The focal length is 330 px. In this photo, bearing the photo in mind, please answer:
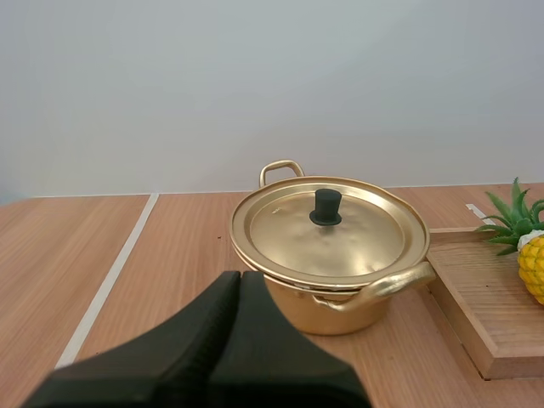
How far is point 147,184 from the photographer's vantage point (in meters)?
0.489

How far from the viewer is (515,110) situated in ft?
1.511

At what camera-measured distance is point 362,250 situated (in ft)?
0.847

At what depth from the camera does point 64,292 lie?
32.0 centimetres

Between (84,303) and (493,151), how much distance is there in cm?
56.4

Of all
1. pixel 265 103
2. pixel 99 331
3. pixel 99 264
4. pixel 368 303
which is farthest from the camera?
pixel 265 103

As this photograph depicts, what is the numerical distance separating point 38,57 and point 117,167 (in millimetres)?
159

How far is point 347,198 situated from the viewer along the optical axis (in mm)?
338

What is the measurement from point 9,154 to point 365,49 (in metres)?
0.498

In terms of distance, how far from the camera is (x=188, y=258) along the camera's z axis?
365 mm

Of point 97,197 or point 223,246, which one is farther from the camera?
point 97,197

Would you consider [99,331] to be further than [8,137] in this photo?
No

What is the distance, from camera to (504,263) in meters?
0.340

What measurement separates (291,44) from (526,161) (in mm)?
400

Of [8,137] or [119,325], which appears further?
[8,137]

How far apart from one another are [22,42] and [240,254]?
0.375 meters

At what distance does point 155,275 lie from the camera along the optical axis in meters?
0.342

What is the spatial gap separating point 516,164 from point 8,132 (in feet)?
2.401

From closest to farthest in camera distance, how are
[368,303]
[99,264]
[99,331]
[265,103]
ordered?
1. [368,303]
2. [99,331]
3. [99,264]
4. [265,103]

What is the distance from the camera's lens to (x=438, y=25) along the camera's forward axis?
1.311ft

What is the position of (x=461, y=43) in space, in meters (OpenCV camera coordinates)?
(0.231, -0.199, 0.412)

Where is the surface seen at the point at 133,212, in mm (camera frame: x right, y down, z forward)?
(-199, 14, 453)

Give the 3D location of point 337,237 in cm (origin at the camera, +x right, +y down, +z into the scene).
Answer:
(4.8, 2.9, 26.9)
